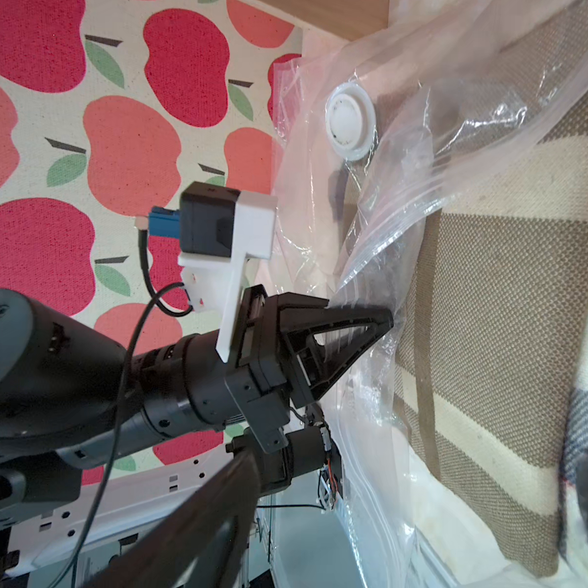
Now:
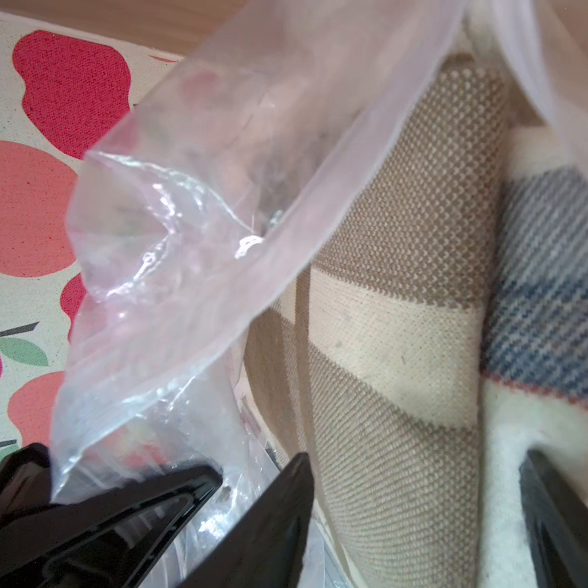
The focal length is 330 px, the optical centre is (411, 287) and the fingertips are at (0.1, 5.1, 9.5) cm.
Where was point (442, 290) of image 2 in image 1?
out of view
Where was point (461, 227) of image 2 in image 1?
out of view
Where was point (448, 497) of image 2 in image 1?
[572, 276]
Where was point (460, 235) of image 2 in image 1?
out of view
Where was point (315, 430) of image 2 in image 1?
[436, 285]
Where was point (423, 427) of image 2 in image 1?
[562, 224]
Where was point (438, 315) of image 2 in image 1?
[585, 141]
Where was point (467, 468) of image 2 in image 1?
out of view
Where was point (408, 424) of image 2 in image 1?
[548, 227]
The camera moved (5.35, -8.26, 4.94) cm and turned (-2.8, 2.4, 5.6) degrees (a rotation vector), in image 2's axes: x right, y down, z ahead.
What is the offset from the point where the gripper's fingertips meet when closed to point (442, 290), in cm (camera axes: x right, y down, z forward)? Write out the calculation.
Same point in image 1: out of view, so can't triangulate
Depth ≈ 9.0 cm
Right of the camera = (x - centre x) * depth / focal length = (442 - 411) * 9.0 / 330 = 0.8 cm
Down from the camera = (y - centre y) * depth / focal length = (290 - 287) * 9.0 / 330 = 0.1 cm
Offset = (right, down, depth) - fingertips = (0.8, 0.1, 9.0) - (0.1, 5.1, 9.5) = (0.7, -5.0, -0.5) cm
Between the fingers? no
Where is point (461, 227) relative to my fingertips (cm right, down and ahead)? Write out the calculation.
Same point in image 1: out of view, so can't triangulate
Depth ≈ 8.7 cm
Right of the camera = (x - centre x) * depth / focal length = (461 - 411) * 8.7 / 330 = 1.3 cm
Down from the camera = (y - centre y) * depth / focal length = (227 - 287) * 8.7 / 330 = -1.6 cm
Offset = (right, down, depth) - fingertips = (1.3, -1.6, 8.7) - (0.1, 5.1, 9.5) = (1.2, -6.7, -0.8) cm
Between the fingers? no
